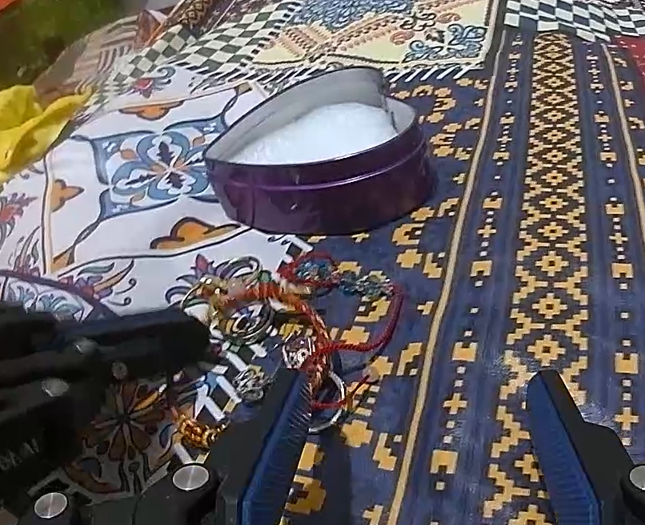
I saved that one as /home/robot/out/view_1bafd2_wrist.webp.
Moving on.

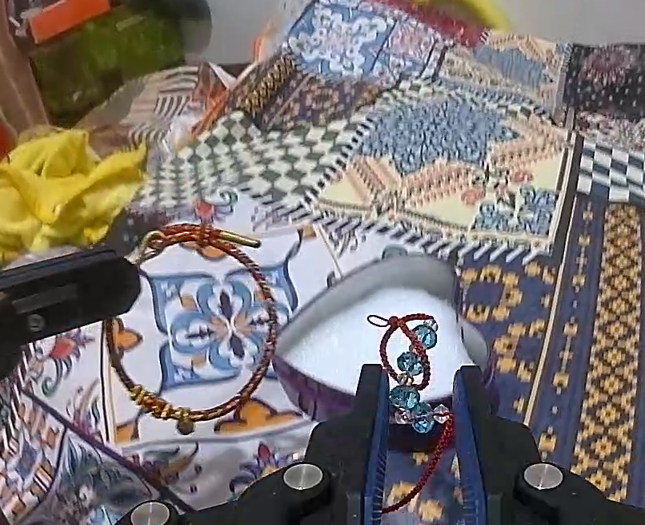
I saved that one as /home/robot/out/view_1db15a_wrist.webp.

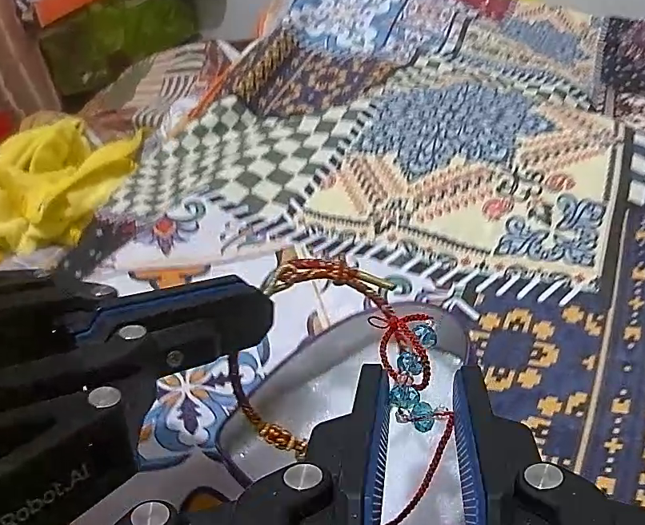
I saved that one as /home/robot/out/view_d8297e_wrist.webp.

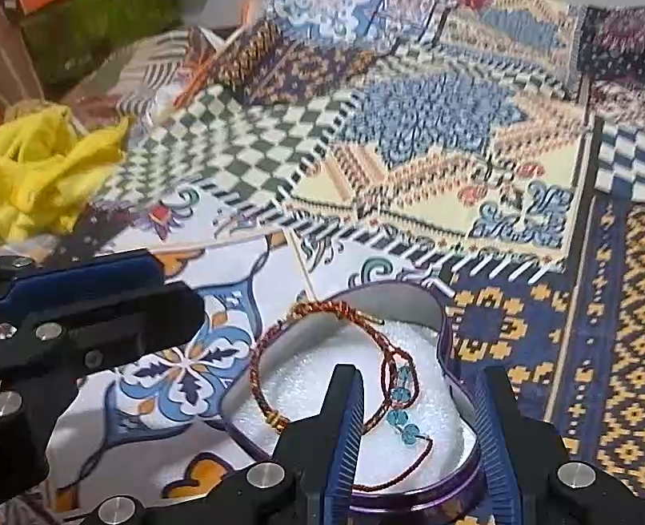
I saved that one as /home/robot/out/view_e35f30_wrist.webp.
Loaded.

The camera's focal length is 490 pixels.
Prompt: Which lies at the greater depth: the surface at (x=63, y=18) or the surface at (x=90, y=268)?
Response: The surface at (x=63, y=18).

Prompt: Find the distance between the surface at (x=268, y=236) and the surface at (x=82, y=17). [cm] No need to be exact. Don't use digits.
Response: One hundred forty-six centimetres.

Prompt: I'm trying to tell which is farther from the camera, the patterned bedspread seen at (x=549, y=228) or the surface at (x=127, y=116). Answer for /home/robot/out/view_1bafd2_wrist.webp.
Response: The surface at (x=127, y=116).

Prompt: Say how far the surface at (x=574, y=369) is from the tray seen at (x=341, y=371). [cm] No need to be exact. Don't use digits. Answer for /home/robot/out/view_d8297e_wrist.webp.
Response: Nine centimetres.

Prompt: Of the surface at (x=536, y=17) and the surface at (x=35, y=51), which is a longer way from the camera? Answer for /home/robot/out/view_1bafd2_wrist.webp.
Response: The surface at (x=35, y=51).

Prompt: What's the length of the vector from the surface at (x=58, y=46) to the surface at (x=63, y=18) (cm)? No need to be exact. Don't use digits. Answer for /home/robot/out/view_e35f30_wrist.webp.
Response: Thirteen centimetres.

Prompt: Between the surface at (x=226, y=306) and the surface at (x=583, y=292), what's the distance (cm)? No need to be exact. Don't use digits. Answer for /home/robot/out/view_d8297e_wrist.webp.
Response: Sixteen centimetres.

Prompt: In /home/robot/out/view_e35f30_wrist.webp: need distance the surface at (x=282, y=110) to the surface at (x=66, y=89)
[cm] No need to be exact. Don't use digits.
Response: One hundred fifty-eight centimetres.

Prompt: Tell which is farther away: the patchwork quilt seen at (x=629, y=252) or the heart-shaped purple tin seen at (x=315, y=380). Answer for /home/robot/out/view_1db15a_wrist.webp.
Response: The patchwork quilt.

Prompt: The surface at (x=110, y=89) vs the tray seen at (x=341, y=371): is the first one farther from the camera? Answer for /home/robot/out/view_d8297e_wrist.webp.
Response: Yes.

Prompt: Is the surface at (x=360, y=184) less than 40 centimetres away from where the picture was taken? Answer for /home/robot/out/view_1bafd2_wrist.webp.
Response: Yes.

